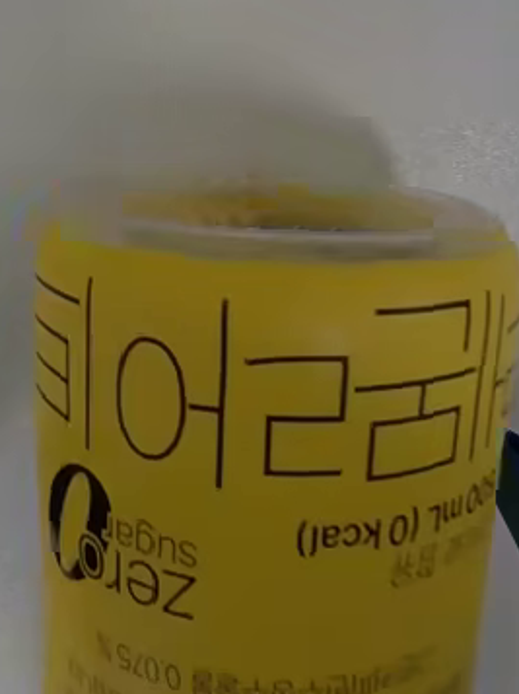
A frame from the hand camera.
Give the depth of the spot at (37, 673) relative to the camera.
=> 159mm.
Tell me the distance between the spot at (436, 10) and the spot at (4, 586).
=> 133mm.
Please tell me whether the spot at (4, 586) or the spot at (436, 10) is farther from the camera.
=> The spot at (4, 586).
